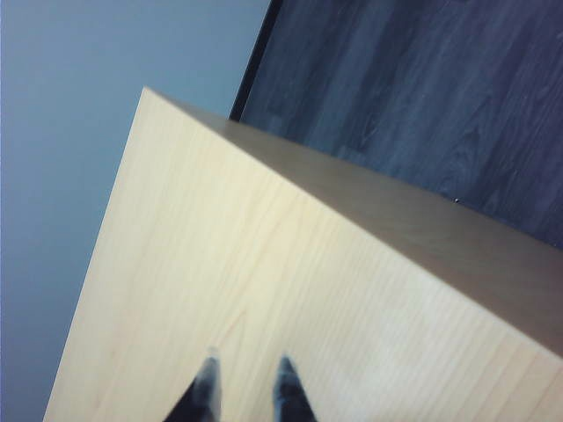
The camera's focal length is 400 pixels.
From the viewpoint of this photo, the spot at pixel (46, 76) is 1.37 m away.
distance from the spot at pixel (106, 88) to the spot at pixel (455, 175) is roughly 1.25 m
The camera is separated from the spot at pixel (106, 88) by 1.49 m.
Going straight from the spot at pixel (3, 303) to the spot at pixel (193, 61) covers 1.23 m.
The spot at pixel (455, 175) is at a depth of 1.02 m.
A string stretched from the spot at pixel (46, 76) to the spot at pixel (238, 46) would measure 0.75 m.
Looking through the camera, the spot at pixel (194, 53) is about 1.63 m away.
